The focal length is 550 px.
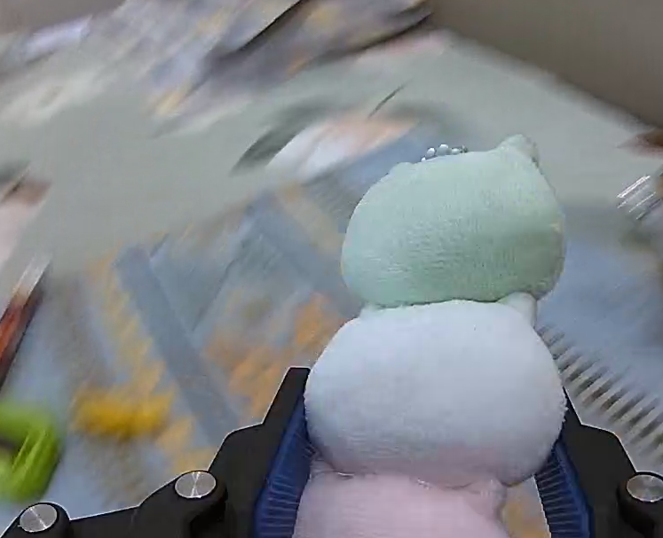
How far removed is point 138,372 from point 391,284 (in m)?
0.295

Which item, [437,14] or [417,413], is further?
[437,14]

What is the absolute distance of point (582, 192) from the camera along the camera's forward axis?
0.482m

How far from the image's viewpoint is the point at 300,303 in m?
0.401

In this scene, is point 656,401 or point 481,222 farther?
point 656,401

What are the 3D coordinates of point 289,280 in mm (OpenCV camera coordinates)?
(-32, 9, 420)

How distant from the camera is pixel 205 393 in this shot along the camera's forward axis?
1.123ft

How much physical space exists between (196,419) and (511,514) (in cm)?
19.5

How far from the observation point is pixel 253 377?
351 mm

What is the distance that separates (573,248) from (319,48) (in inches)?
20.10

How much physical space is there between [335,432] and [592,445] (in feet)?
0.151

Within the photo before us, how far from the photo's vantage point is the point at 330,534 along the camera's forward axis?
87mm

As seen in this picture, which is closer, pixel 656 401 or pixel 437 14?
pixel 656 401

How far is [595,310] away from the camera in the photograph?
14.41 inches

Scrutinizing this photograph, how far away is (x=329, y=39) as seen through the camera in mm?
760

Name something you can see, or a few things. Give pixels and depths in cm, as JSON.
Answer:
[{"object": "patterned blanket", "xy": [646, 362], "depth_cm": 32.4}, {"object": "long snack pack", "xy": [7, 335], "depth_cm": 35.9}, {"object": "green gadget", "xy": [11, 450], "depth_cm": 28.4}]

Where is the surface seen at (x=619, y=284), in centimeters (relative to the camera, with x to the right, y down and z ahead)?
(22.4, 1.4, 38.4)

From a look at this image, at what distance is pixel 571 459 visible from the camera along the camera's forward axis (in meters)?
0.081
